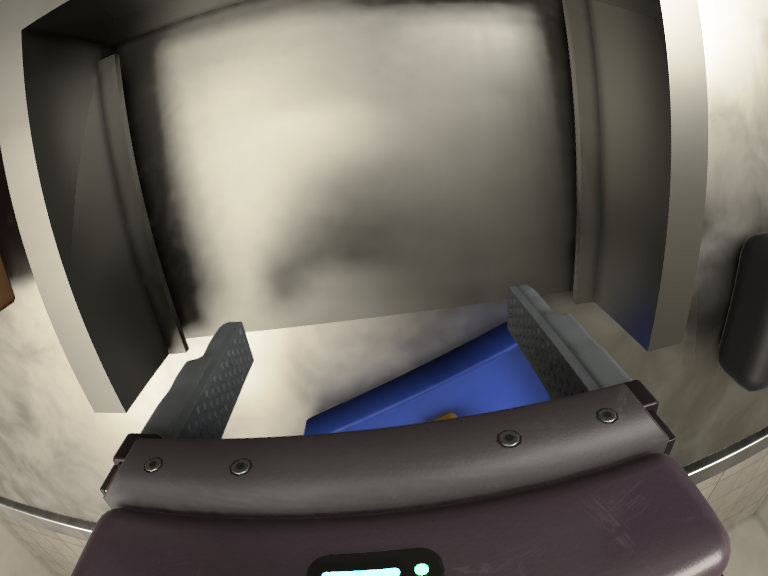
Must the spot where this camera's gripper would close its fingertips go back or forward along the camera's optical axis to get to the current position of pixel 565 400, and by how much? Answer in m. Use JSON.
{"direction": "back", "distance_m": 0.090}

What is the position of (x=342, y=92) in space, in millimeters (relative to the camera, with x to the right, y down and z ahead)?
(-18, -84, 157)

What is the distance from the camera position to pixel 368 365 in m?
0.216

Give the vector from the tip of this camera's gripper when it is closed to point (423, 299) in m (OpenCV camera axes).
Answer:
(0.023, -0.010, 0.033)

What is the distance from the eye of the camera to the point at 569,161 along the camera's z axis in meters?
0.170

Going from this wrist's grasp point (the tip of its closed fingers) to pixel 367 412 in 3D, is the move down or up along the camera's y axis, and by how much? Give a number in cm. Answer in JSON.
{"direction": "down", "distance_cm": 5.0}

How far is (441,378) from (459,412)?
4.6cm

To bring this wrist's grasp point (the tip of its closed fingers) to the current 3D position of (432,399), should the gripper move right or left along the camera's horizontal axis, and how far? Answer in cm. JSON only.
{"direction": "right", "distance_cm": 3.1}

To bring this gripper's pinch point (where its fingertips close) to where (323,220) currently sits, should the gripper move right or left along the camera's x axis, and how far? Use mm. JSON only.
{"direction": "left", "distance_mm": 24}

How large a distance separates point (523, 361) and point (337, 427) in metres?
0.110

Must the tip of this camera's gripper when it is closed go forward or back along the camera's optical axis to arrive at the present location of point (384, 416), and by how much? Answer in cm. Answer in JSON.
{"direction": "forward", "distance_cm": 6.2}

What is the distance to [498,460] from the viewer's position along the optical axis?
62 mm

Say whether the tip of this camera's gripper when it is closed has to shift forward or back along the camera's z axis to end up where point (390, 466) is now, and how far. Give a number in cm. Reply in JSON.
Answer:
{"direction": "back", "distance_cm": 9.8}

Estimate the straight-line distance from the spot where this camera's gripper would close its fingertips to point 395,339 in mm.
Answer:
49

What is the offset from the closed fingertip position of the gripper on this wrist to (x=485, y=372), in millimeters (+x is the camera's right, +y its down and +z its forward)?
(60, 32, 53)

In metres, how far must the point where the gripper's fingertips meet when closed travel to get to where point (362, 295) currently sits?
0.034

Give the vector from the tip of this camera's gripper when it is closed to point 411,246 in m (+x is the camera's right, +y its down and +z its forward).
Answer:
(0.016, -0.035, 0.022)

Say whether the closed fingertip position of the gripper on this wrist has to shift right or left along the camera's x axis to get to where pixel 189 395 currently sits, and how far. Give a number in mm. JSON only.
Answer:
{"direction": "left", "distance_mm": 58}

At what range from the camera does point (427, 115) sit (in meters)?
0.162

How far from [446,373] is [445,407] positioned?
40 millimetres
